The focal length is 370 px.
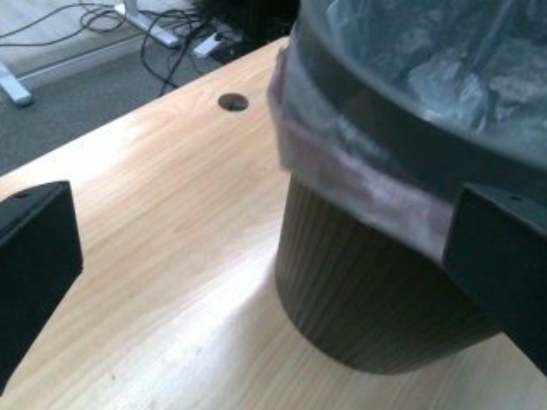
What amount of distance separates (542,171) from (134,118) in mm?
504

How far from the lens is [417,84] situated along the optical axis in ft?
1.03

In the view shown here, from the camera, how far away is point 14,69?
5.117 ft

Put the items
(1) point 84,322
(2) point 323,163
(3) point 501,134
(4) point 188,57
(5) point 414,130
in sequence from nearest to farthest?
(5) point 414,130, (2) point 323,163, (3) point 501,134, (1) point 84,322, (4) point 188,57

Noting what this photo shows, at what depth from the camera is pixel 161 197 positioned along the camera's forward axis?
0.45m

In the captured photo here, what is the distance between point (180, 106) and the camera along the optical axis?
0.56 m

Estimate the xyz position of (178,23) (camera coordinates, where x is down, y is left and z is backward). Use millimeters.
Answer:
(-988, 516, -1966)

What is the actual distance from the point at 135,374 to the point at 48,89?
1.59 metres

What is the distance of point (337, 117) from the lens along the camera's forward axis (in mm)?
171

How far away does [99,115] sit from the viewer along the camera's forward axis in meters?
1.45

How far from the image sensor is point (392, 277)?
8.70 inches

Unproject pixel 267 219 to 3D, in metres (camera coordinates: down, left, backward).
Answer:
(0.017, 0.008, -0.448)

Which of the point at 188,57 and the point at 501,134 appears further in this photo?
the point at 188,57

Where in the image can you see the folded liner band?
(358, 176)

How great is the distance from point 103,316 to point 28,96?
1.45 m

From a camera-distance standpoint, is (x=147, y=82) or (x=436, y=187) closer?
(x=436, y=187)

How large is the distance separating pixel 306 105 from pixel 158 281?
0.890 feet

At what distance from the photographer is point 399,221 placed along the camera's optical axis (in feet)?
0.55
